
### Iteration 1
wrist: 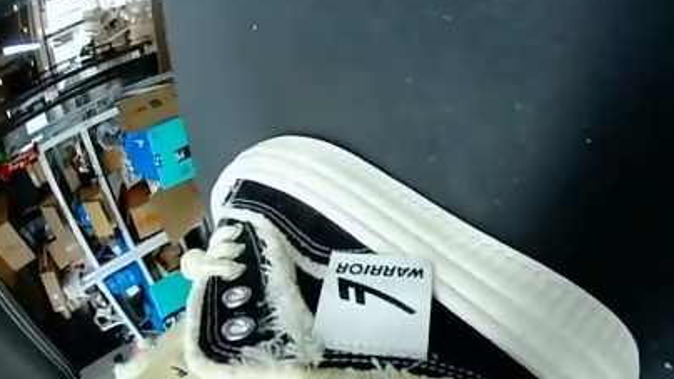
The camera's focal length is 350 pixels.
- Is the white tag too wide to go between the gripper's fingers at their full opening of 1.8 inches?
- no

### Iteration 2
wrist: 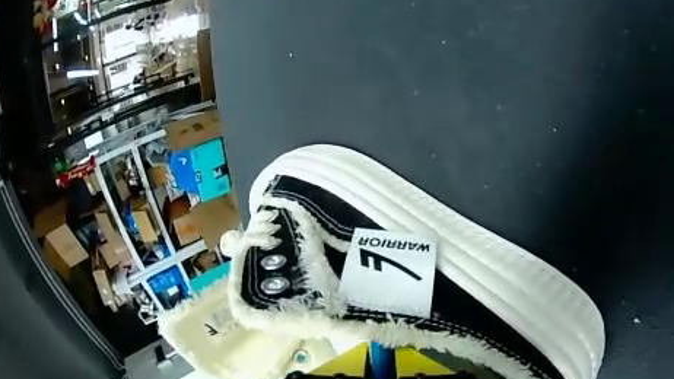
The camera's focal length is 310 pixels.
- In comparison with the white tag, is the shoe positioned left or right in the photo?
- right
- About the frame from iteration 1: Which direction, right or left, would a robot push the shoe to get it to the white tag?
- left
